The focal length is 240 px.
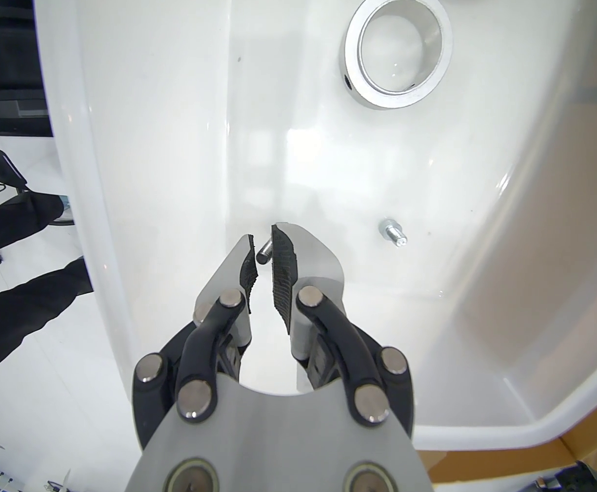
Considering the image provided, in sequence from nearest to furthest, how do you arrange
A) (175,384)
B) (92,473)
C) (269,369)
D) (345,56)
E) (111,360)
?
(175,384), (345,56), (269,369), (111,360), (92,473)

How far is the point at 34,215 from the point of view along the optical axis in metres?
0.664

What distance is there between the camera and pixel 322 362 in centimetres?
8.1

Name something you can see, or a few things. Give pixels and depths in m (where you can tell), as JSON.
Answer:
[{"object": "metal ring", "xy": [396, 49]}, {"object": "white plastic bin", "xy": [82, 186], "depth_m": 0.052}, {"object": "small threaded bolt", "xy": [265, 253]}]

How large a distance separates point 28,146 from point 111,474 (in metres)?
3.158

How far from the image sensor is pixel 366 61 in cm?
11.3

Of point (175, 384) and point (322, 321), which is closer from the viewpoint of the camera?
point (175, 384)

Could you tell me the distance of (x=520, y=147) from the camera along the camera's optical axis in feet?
0.432

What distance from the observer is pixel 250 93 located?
0.120 metres

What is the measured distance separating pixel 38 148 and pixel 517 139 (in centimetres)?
76.6

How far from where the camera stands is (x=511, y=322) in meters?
0.134

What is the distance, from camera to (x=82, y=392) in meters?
1.493

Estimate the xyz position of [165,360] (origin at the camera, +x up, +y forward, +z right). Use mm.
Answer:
(-35, 68, -41)

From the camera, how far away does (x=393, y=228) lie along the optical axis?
0.152 meters

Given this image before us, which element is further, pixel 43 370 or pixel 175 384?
pixel 43 370

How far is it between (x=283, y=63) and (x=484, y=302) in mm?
192

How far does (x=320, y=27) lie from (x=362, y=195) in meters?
0.089

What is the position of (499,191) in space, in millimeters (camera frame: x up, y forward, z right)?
(34, 144, 125)
